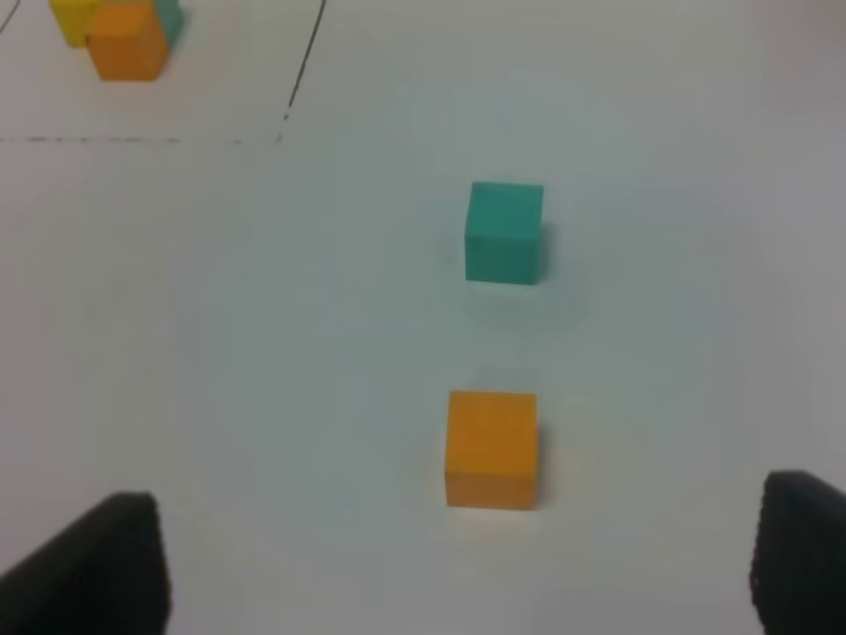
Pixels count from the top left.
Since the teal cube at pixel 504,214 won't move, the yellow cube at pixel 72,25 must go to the right in the image to meet it.
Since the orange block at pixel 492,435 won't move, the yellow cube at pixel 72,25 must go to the right in the image to meet it.
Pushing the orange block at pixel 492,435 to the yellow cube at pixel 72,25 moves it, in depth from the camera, farther
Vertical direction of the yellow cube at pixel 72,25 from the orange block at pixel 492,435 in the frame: up
